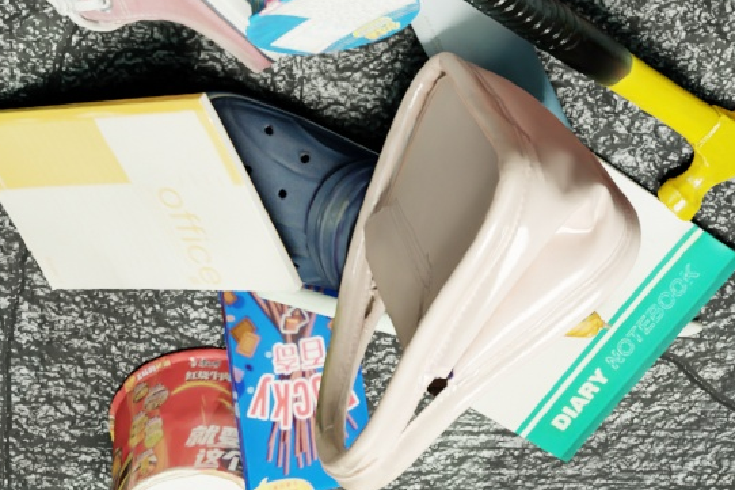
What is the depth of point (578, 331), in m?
0.86
